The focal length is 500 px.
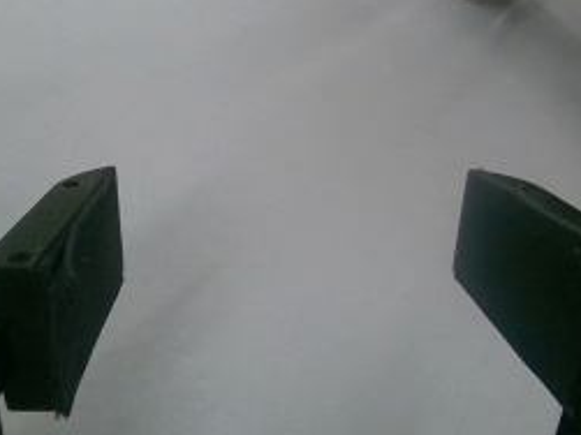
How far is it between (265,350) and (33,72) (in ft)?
0.43

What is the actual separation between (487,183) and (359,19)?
0.21m

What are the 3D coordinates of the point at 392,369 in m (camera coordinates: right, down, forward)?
(0.035, 0.053, 0.183)

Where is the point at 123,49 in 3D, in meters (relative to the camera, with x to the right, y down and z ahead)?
(-0.070, -0.070, 0.202)

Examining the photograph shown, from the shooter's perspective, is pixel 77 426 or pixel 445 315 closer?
pixel 77 426

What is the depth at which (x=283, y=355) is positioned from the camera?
168 mm

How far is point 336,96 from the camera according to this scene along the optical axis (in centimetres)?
24.4

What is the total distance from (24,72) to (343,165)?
0.13 metres

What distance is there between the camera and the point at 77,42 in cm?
19.3

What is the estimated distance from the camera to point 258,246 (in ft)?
0.60

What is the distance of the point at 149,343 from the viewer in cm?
15.0

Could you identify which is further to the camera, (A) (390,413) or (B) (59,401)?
(A) (390,413)

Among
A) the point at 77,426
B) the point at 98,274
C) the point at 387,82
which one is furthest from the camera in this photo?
the point at 387,82

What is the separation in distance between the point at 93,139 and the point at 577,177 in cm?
26.0

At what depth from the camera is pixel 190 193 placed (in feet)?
0.60

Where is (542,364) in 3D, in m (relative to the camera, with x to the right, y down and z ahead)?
(0.041, 0.024, 0.088)

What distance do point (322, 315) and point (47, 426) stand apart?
0.09 metres

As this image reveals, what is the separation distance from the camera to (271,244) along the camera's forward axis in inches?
7.36

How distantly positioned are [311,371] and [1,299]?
122 millimetres

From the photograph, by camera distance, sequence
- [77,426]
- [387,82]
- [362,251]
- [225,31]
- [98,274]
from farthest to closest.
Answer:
[387,82] → [225,31] → [362,251] → [77,426] → [98,274]

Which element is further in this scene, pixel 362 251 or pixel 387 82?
pixel 387 82

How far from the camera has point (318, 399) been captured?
0.17m

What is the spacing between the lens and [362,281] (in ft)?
0.64
